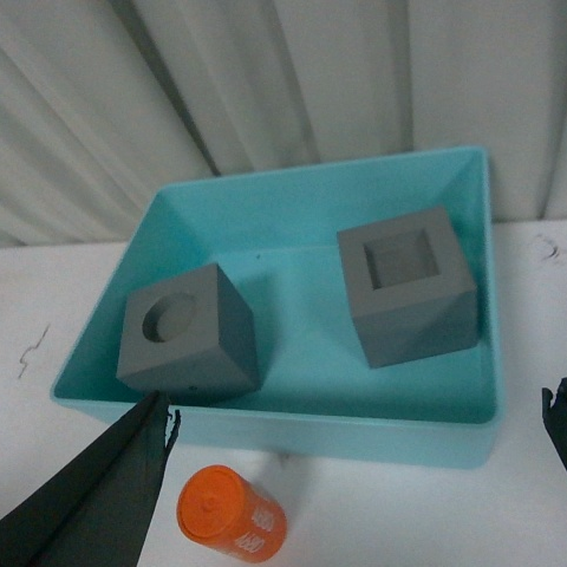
Q: Current distance from fingertips to the orange cylinder at pixel (226, 516)?
A: 8.6 in.
Q: How much does the wrist need to advance for the fingertips to be even with the box at pixel (268, 225)?
A: 15.0 in.
Q: Q: lateral offset of the box at pixel (268, 225) from the end effector's fingertips.
A: 1.7 in left.
